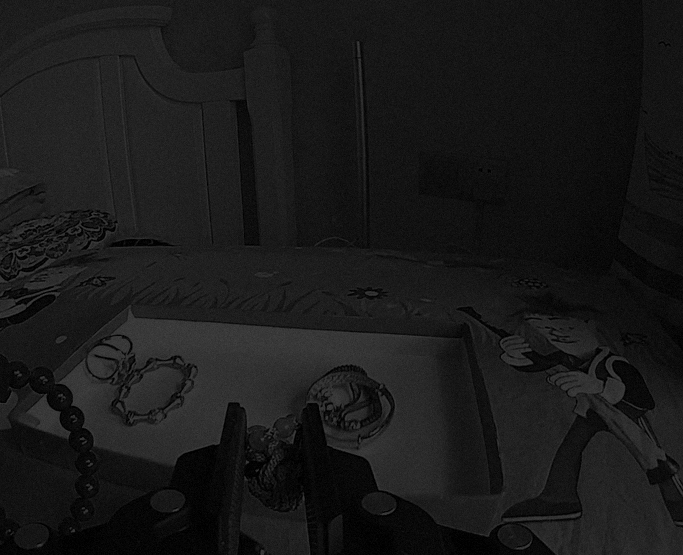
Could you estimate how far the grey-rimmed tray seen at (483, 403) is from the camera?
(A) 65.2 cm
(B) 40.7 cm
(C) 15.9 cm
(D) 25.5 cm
D
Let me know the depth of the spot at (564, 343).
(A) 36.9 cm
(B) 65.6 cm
A
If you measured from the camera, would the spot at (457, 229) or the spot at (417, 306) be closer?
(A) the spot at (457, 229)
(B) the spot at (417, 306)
B
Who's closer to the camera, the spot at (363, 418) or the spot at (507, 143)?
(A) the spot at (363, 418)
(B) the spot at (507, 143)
A
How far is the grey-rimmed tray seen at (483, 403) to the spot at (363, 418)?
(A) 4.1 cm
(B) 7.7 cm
B
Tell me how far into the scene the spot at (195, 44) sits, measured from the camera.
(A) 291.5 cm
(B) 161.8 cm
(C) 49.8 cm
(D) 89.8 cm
D
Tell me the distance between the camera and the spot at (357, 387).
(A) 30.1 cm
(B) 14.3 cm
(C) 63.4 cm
A
